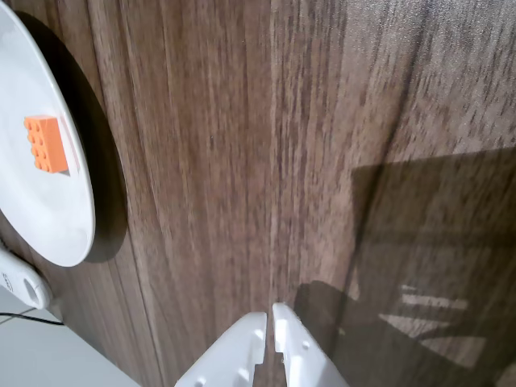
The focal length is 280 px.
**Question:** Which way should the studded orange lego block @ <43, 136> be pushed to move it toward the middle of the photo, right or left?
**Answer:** right

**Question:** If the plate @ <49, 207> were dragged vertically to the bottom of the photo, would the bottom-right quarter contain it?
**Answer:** no

